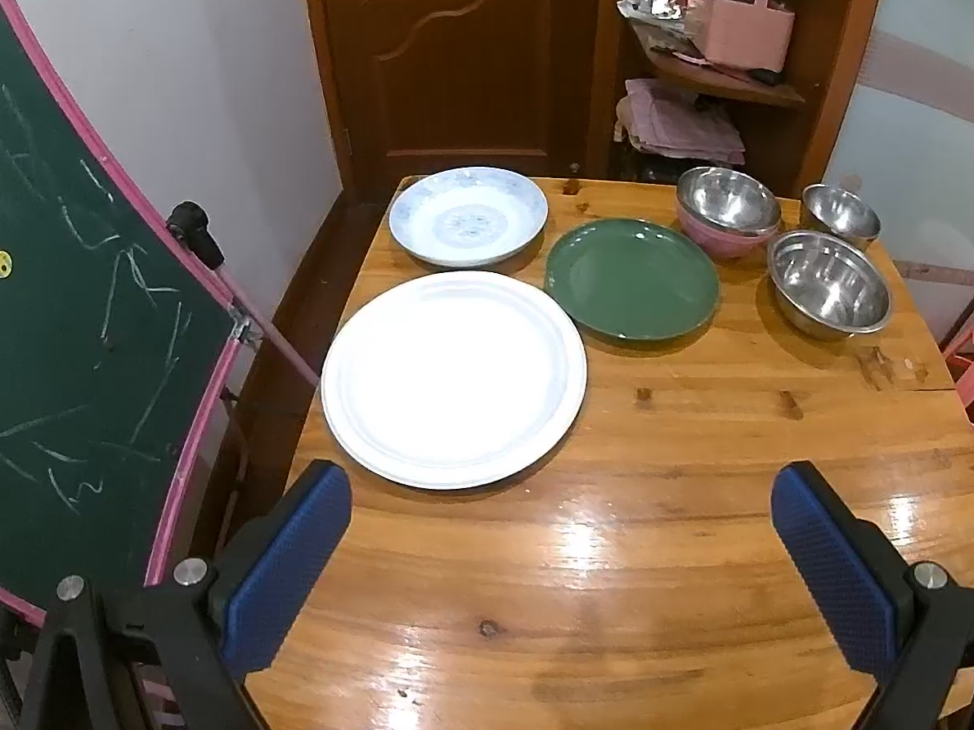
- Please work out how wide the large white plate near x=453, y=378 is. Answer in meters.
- 0.231 meters.
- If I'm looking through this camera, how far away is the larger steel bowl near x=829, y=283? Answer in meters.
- 0.508 meters.
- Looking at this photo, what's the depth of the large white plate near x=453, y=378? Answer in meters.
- 0.432 meters.
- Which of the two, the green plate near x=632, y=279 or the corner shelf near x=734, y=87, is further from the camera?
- The corner shelf.
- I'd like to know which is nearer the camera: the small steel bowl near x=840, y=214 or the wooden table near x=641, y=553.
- The wooden table.
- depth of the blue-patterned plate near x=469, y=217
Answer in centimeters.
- 57.6 centimeters.
